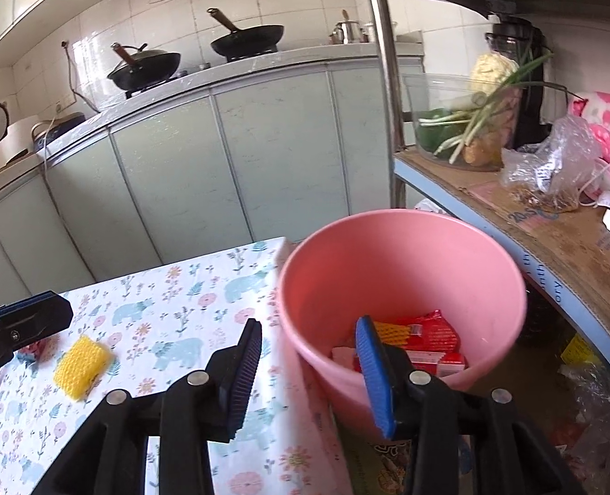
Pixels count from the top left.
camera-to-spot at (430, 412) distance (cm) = 6
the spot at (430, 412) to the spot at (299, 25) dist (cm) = 163
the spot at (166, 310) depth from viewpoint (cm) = 31
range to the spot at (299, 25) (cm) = 115
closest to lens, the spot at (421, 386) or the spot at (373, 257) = spot at (421, 386)
